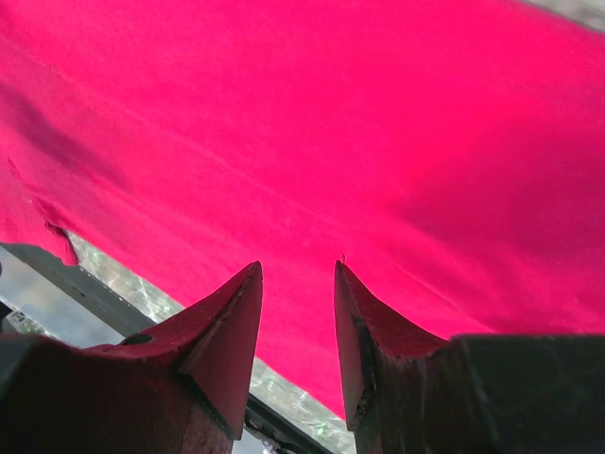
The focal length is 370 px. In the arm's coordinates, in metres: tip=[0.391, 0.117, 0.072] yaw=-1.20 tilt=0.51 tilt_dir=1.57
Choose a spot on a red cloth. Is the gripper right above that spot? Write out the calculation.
Red cloth: at (417, 139)
Where the gripper would land: (351, 200)
Gap right in the picture ≈ 0.027 m
Gap up in the picture ≈ 0.039 m
Picture right, in the arm's axes = (cos(yaw), sin(yaw)) = (cos(-1.20), sin(-1.20)) = (0.362, -0.932)
Picture up, in the arm's axes = (-sin(yaw), cos(yaw)) = (0.932, 0.362)
Move = gap right * picture right + gap up * picture up = 0.027 * (0.362, -0.932) + 0.039 * (0.932, 0.362) = (0.046, -0.011) m
Target = tip + move = (0.391, 0.117) + (0.046, -0.011) = (0.437, 0.106) m
Distance to move = sqrt(0.046^2 + (-0.011)^2) = 0.047 m
Lined up (within 0.02 m)? 0.047 >= 0.02, so no
